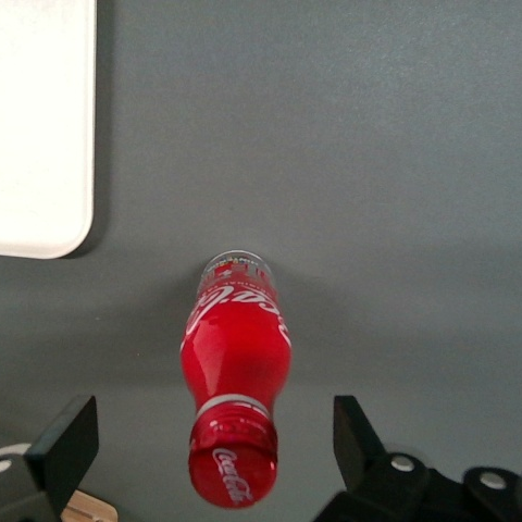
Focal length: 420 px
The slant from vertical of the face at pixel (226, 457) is 71°.
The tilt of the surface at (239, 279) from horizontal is 89°.
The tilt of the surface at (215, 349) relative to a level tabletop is 75°.
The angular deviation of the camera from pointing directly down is 15°.
